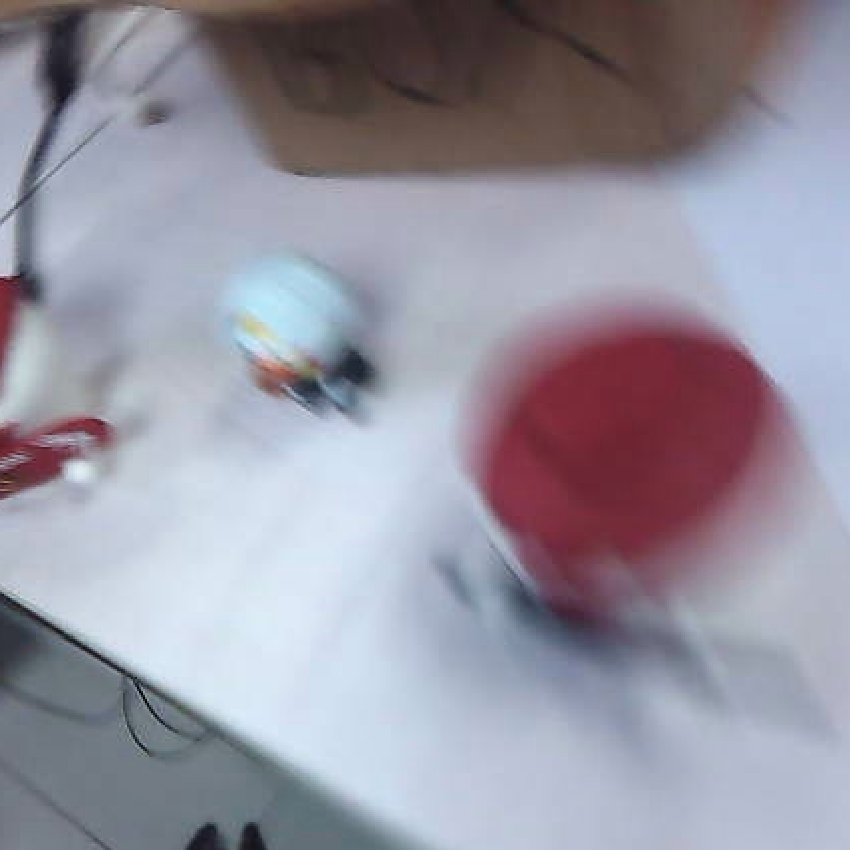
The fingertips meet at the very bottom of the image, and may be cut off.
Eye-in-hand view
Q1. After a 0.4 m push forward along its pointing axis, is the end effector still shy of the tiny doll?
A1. No.

